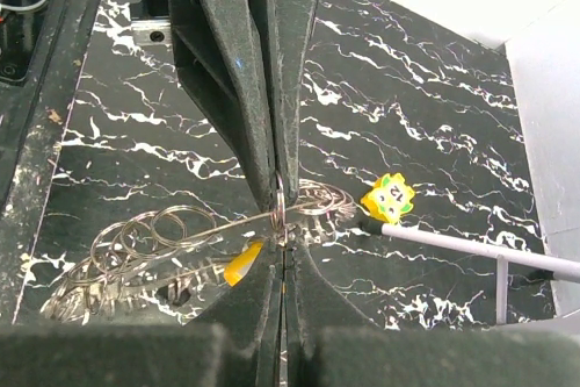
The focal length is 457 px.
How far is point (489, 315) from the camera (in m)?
0.61
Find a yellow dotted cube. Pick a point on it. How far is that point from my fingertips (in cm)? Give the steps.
Where the fingertips would meet: at (284, 248), depth: about 14.9 cm
Yellow dotted cube: at (388, 198), depth: about 56.8 cm
Ahead = object depth - fingertip depth = 56.8 - 14.9 = 41.9 cm
Right of the fingertips: about 12.4 cm
Down from the fingertips: about -0.6 cm
Straight-line distance = sqrt(ahead^2 + right^2 + down^2) = sqrt(41.9^2 + 12.4^2 + (-0.6)^2) = 43.7 cm
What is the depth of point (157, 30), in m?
0.19
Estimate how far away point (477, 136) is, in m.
0.74
